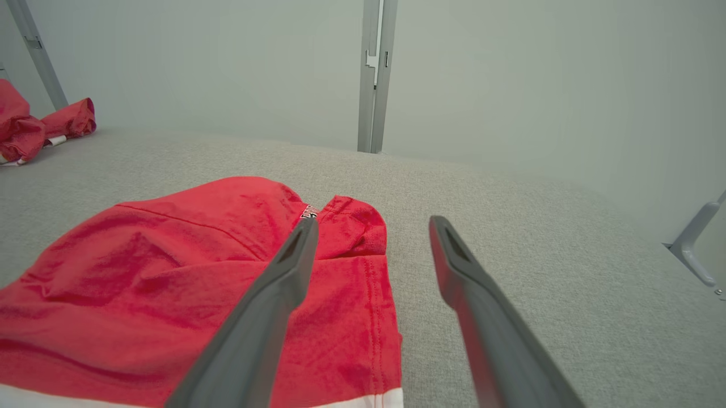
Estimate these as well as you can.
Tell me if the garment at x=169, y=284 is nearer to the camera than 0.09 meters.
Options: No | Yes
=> No
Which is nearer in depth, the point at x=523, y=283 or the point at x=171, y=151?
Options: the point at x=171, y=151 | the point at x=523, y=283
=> the point at x=523, y=283
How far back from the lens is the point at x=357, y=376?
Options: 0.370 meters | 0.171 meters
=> 0.171 meters
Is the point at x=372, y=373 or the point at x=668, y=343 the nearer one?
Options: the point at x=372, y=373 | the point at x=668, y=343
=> the point at x=372, y=373
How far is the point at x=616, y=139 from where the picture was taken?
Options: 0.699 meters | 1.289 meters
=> 0.699 meters
